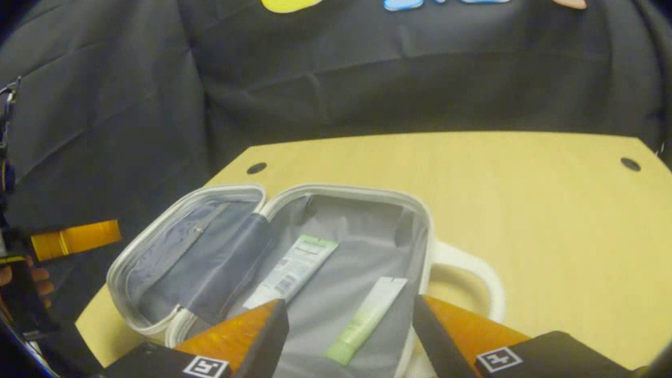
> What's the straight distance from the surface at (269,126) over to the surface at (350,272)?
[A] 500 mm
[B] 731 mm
B
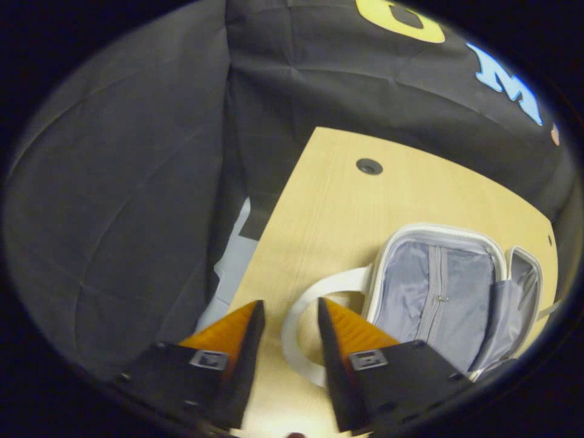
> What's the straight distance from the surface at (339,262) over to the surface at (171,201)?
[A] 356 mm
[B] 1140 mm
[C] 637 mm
C
